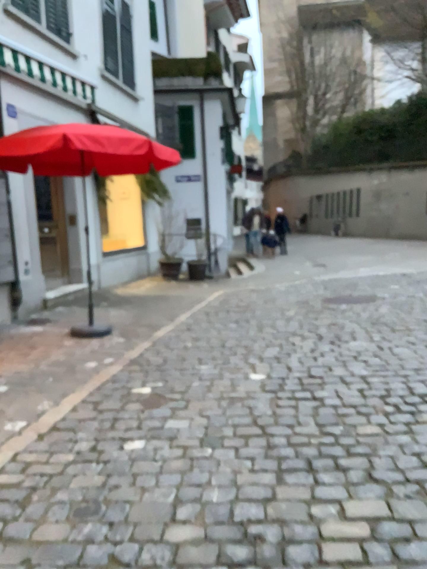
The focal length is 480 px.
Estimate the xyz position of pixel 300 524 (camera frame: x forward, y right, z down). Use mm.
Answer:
(1910, 351, 988)

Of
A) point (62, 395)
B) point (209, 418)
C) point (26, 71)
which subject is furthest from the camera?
point (26, 71)

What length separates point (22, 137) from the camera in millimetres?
4223

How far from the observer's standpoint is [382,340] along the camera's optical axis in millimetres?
4445

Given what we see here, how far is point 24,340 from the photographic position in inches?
188

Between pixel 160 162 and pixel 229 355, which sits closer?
pixel 229 355

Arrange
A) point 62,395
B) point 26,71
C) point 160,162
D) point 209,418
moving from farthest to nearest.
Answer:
point 160,162, point 26,71, point 62,395, point 209,418

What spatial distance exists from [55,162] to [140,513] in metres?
3.13

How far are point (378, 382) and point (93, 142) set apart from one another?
120 inches

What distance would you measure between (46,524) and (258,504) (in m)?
0.91

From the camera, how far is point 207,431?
9.18 feet

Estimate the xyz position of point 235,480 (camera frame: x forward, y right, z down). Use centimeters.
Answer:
(227, 11, 96)

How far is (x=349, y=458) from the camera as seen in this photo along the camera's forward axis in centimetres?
239

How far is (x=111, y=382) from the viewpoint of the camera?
3680mm

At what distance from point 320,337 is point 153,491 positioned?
2782mm

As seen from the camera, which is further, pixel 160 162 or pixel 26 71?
pixel 160 162

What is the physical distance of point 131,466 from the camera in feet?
8.03

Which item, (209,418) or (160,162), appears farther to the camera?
(160,162)

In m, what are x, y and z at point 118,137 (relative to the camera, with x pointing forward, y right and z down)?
(4.38, -0.87, -1.29)

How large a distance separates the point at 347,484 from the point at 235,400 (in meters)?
1.17

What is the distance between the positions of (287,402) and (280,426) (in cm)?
36

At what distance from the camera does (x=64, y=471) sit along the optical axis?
2439mm

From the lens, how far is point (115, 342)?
4.73 m
